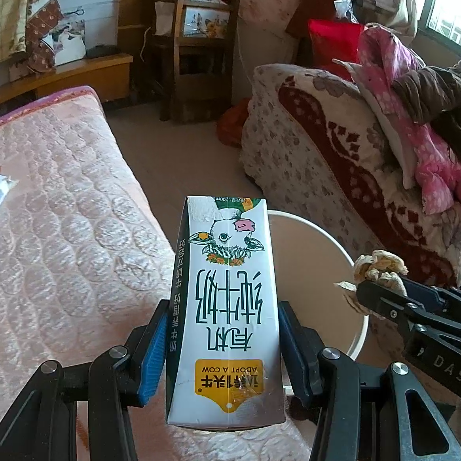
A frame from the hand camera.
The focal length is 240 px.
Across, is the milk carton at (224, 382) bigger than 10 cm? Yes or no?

No

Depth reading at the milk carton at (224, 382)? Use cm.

8.3 cm

